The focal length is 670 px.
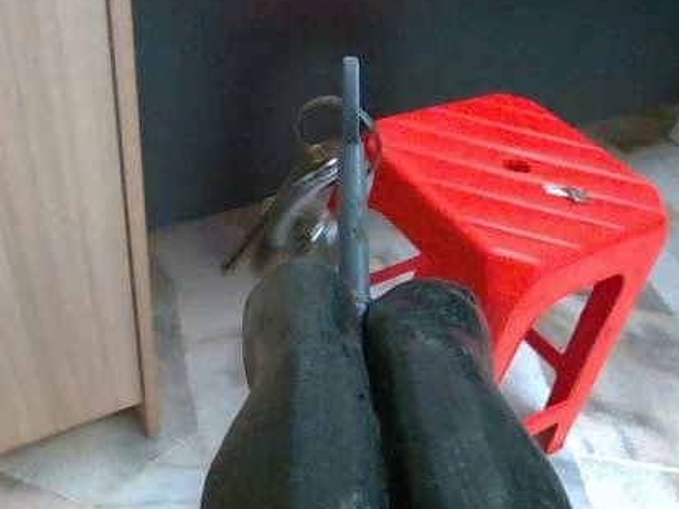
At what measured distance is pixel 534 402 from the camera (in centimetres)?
107.5

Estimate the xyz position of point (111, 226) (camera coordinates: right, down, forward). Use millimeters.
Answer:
(-213, -27, 615)

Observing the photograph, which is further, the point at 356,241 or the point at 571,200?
the point at 571,200

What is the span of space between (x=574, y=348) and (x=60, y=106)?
2.234 feet

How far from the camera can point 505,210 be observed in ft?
2.17

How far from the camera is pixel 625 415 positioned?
1075mm

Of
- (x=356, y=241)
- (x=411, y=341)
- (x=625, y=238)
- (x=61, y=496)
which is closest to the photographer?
(x=411, y=341)

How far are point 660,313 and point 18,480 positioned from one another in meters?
1.11

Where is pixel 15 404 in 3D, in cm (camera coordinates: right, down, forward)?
(-35.6, 16.4, 71.2)

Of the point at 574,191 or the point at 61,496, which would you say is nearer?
the point at 574,191

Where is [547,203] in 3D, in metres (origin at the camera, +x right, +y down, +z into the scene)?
(0.206, -0.051, 0.680)

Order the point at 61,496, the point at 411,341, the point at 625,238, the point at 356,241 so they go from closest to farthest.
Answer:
the point at 411,341
the point at 356,241
the point at 625,238
the point at 61,496

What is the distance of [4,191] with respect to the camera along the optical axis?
53.1 cm

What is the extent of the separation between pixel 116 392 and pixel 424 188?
1.439 feet

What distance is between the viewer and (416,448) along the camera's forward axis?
6.4cm

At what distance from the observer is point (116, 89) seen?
1.724 ft

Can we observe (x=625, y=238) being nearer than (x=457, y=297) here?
No

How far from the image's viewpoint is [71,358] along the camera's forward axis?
0.71 m

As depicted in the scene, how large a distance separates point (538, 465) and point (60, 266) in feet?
2.03

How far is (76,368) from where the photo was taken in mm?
723

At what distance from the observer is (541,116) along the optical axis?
81.9 cm

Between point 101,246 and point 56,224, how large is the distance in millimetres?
53

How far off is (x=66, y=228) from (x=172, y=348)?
0.46 metres
